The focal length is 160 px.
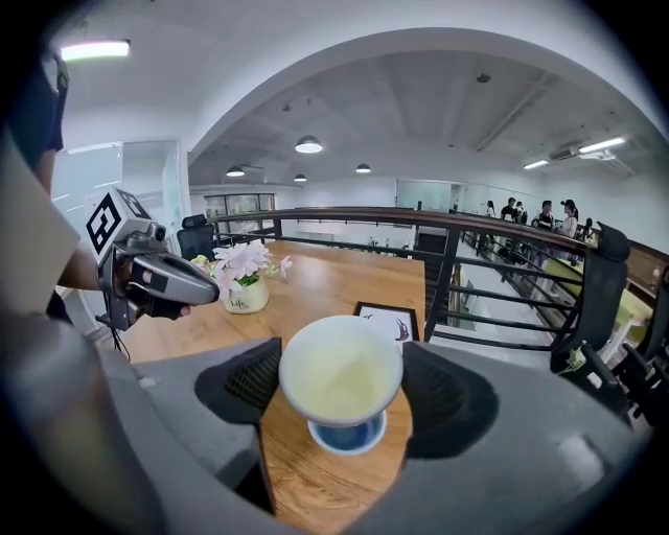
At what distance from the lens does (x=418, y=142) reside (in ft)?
12.751

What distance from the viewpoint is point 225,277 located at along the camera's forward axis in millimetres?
291

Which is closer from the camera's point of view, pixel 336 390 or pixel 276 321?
pixel 336 390

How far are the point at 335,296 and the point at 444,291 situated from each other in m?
0.718

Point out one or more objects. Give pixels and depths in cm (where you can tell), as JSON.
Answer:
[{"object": "blue cup", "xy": [352, 438]}, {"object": "yellow cup", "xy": [340, 369], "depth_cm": 8.1}]

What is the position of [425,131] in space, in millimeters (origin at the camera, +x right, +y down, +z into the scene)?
(2474, -3761, 3375)

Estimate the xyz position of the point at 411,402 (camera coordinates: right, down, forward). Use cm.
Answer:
(4.1, 7.8, 6.7)

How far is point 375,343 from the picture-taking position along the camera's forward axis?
0.088 meters

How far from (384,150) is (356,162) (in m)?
1.028

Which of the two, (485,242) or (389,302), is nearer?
(389,302)

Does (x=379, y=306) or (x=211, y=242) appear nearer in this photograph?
(x=379, y=306)

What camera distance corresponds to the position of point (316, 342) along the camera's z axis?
0.305ft

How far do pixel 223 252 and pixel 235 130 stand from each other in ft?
14.918

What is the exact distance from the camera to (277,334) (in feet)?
1.060

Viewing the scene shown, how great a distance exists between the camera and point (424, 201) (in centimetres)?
507.9

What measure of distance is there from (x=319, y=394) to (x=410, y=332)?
30.4 cm

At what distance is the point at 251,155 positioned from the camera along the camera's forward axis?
4.116 meters

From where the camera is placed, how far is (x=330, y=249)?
91.2cm
